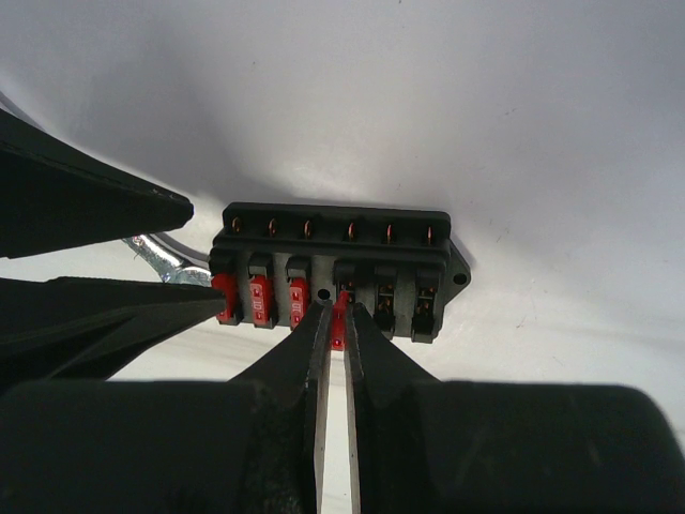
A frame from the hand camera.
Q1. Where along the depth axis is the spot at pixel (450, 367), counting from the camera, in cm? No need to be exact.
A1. Close to 20 cm.

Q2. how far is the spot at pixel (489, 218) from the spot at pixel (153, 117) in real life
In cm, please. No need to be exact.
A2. They're about 14 cm apart.

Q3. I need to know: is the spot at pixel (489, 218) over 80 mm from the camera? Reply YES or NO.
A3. YES

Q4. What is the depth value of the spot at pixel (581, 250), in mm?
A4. Looks like 166 mm.

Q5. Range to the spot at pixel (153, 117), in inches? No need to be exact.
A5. Depth: 7 in.

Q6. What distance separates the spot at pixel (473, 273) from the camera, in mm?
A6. About 178 mm.

